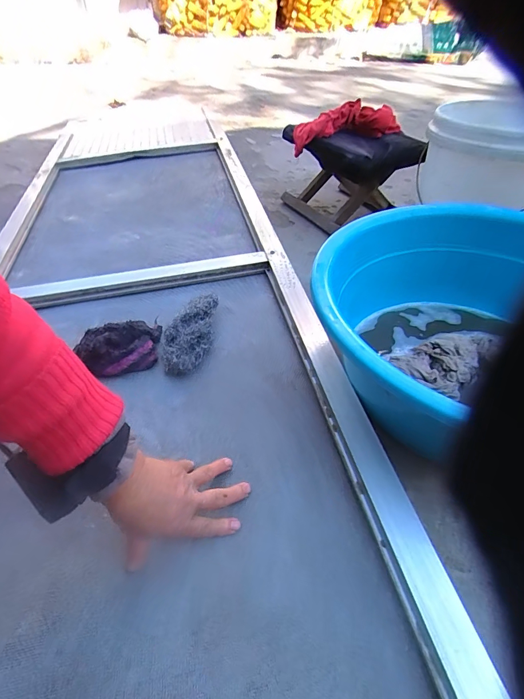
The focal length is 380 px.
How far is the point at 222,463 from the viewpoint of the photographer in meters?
0.456

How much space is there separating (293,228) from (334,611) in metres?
0.851

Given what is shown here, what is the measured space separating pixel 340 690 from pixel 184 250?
30.89 inches

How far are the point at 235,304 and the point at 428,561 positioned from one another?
19.48 inches

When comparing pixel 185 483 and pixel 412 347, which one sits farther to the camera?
pixel 412 347

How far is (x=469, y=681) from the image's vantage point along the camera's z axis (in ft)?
0.967

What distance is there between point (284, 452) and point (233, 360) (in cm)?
18.0

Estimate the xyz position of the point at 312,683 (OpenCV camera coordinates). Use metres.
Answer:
(0.043, 0.285, 0.320)

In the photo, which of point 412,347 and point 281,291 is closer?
point 412,347

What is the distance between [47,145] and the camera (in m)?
1.658

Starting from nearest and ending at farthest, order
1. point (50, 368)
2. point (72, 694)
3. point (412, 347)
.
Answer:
point (50, 368)
point (72, 694)
point (412, 347)

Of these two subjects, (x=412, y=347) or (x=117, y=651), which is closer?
(x=117, y=651)

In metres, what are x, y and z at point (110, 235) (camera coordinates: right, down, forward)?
(-0.373, -0.279, 0.921)

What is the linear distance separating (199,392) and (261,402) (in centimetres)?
9.4

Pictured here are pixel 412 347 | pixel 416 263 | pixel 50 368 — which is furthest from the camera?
pixel 416 263

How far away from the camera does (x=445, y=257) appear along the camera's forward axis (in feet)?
2.193

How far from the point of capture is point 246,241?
851mm

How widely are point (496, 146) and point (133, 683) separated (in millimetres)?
919

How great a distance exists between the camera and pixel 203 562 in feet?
1.281

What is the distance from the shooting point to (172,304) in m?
0.708

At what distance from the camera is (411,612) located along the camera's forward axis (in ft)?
1.116

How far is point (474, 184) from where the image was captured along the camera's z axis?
2.533 ft

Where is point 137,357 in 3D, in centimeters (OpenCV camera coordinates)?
(-18.9, 1.3, 57.0)
